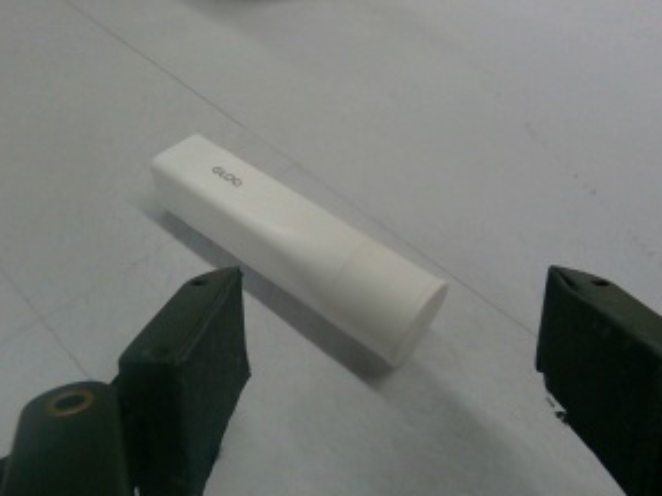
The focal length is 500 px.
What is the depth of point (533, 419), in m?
0.126
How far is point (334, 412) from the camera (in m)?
0.123
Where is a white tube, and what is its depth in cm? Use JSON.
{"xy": [375, 293], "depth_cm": 11.8}
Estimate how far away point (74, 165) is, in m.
0.166
